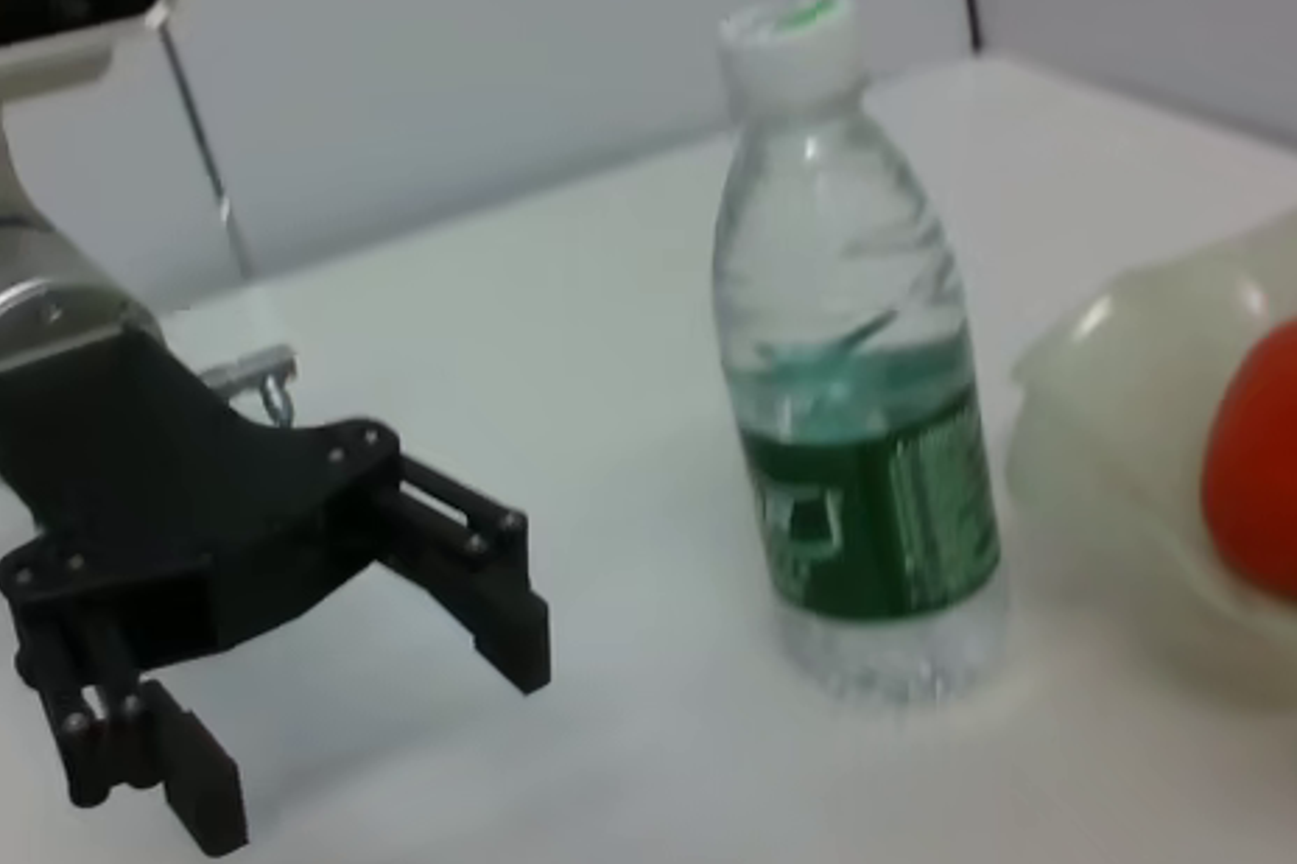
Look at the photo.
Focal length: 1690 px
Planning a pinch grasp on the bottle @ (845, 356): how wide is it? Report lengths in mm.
About 57mm
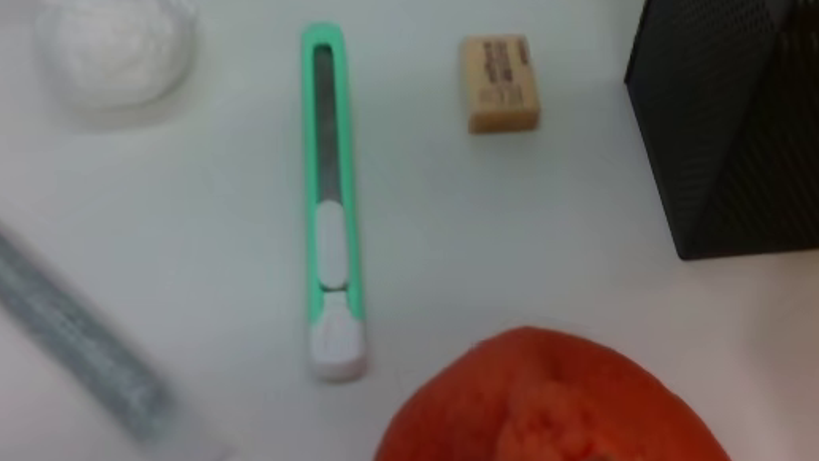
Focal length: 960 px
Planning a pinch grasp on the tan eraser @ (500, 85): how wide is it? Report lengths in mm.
About 23mm
